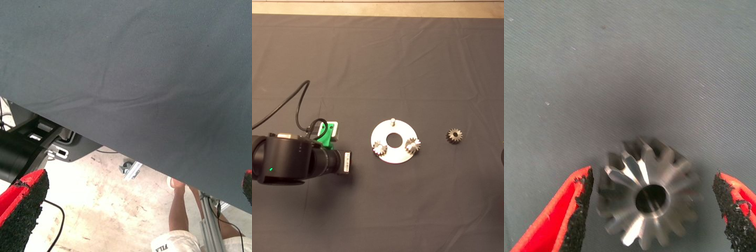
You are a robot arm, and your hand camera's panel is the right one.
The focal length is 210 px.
What's the as-the-crow-flies distance from the larger gear at (x=647, y=202) to the spot at (x=707, y=182)? No need to be exact.
approximately 6 cm
Tell me the distance between the camera and the larger gear at (x=647, y=202). No need to be exact.
approximately 9 cm
Estimate the camera's range to the spot at (x=553, y=84). No need to be exact.
approximately 11 cm
Find the real distance, not the image one, between the spot at (x=513, y=109) and the spot at (x=630, y=241). No need to be exact.
approximately 9 cm
Depth to the spot at (x=675, y=105), please. No need to be exact.
approximately 12 cm
